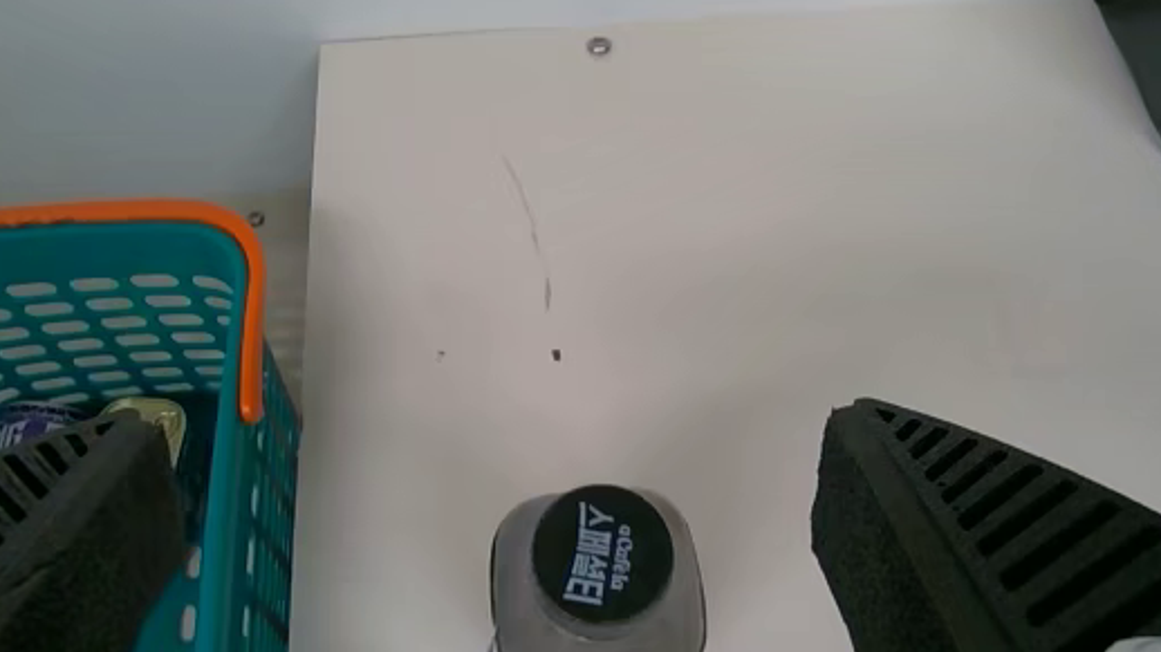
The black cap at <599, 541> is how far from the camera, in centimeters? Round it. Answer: 22 cm.
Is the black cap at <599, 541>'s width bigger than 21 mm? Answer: Yes.
